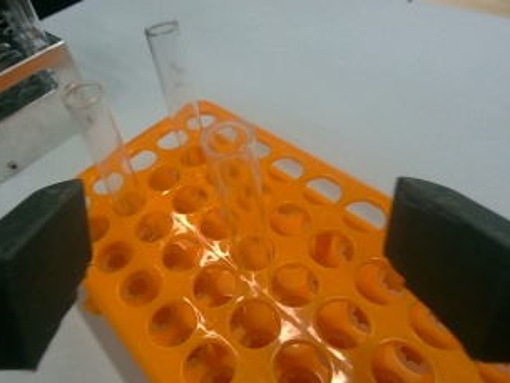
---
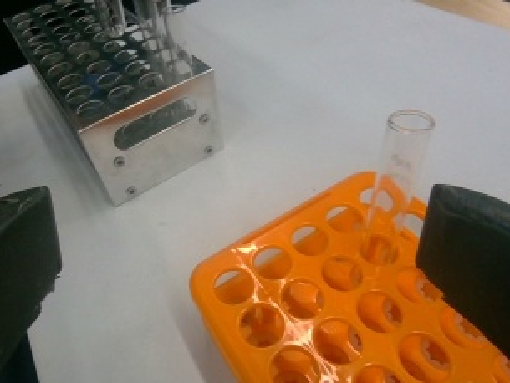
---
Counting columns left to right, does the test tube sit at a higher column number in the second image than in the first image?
Yes
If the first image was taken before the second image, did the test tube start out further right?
No
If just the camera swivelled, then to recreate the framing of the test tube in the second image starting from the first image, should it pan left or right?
Left
